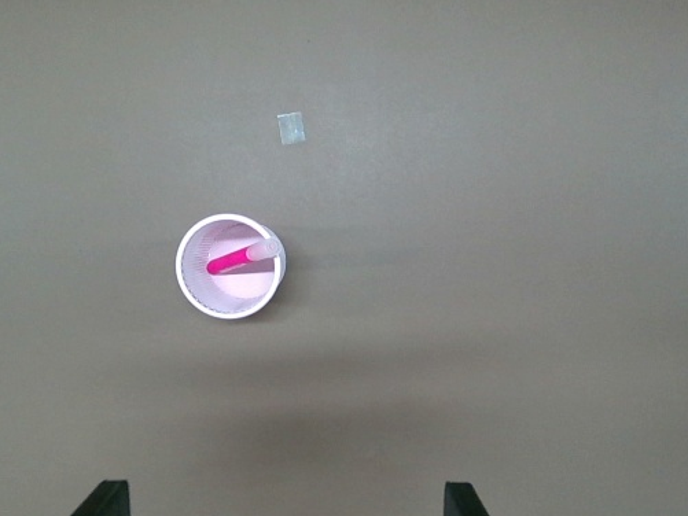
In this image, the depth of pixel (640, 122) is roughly 546 millimeters.
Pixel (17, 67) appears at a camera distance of 522 millimeters.
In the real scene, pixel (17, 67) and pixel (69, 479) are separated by 435 millimeters, point to point.
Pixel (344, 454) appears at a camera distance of 566 millimeters.
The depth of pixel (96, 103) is 527 millimeters.
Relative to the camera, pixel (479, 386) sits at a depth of 564 millimeters.
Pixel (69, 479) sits 559 millimeters from the camera.
